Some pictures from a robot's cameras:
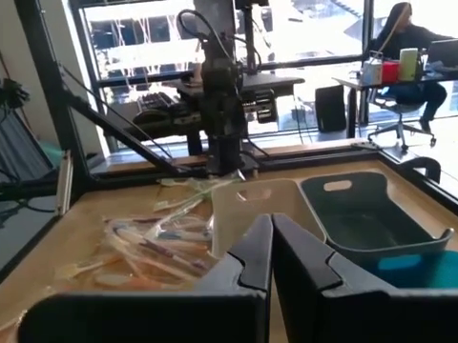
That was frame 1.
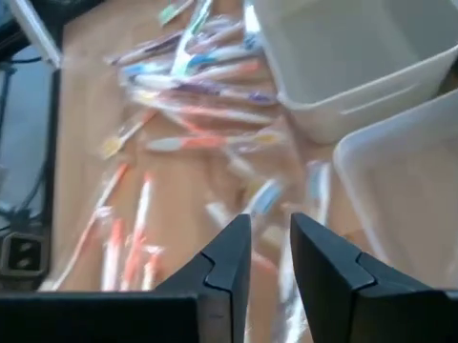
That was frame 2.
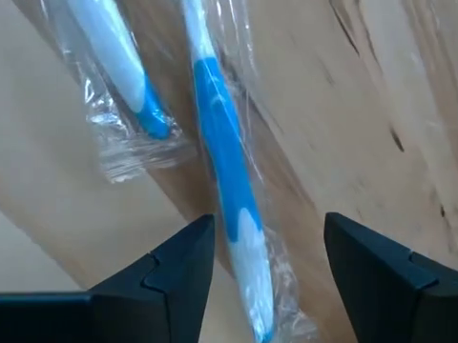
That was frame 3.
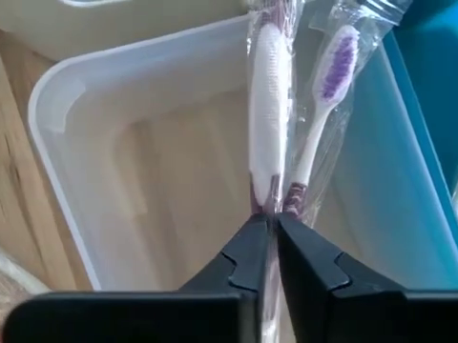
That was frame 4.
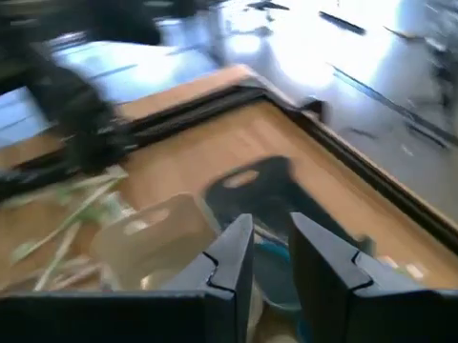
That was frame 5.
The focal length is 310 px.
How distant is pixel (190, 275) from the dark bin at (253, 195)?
0.41 meters
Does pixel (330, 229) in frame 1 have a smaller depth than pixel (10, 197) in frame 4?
No
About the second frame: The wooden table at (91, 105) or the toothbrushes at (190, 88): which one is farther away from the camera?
The wooden table
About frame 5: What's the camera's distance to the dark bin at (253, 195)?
0.47 meters
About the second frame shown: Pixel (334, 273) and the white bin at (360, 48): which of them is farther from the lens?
The white bin at (360, 48)
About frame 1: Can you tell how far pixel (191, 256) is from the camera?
0.45 meters
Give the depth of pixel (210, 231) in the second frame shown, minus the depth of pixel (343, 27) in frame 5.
-2.57 meters
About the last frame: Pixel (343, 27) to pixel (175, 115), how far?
2.79 meters
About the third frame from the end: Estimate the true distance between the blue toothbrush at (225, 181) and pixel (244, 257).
0.03 meters
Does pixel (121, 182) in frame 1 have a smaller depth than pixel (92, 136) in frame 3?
No
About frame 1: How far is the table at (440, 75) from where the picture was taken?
2.08 meters
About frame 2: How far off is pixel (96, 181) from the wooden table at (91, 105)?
0.13 meters
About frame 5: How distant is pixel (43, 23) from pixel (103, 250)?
0.25 meters
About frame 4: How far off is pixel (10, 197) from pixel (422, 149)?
0.19 meters
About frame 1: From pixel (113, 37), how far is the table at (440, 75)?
3.17 meters
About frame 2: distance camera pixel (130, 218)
0.35 meters
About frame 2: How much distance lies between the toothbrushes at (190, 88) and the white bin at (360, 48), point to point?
0.18 meters
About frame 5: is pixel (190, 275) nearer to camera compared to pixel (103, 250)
Yes
